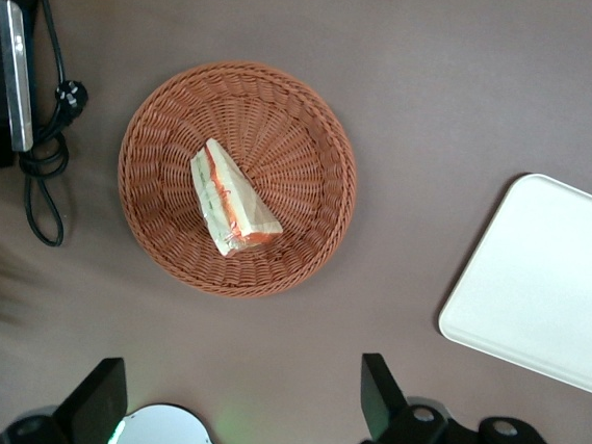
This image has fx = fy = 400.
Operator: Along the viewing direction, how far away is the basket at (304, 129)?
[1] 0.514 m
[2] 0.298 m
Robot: 1
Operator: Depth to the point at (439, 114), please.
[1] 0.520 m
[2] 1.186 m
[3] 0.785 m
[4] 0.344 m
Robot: 1
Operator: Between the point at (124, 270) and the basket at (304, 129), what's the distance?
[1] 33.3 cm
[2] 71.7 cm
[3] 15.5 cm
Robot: 1
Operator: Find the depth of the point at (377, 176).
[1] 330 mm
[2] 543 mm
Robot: 2
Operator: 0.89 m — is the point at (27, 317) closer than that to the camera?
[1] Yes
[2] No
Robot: 1
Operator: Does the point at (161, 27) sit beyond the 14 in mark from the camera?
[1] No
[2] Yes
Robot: 2
